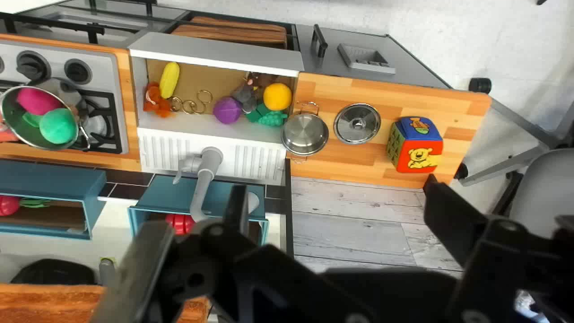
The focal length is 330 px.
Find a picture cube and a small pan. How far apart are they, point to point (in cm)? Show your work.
Picture cube: at (415, 144), depth ~ 62.2 cm
Small pan: at (305, 133), depth ~ 68.1 cm
Difference across the image ~ 20.6 cm
Depth difference = 68.1 - 62.2 = 5.9 cm
Straight-line distance = sqrt(difference across the image**2 + depth difference**2) = sqrt(20.6**2 + 5.9**2) = 21.4 cm
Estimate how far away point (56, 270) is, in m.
1.452
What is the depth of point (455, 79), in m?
1.238
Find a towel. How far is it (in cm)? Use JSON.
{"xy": [49, 301], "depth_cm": 42.4}
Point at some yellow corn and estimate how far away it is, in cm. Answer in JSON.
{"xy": [170, 80], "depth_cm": 72.0}
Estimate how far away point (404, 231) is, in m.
0.648
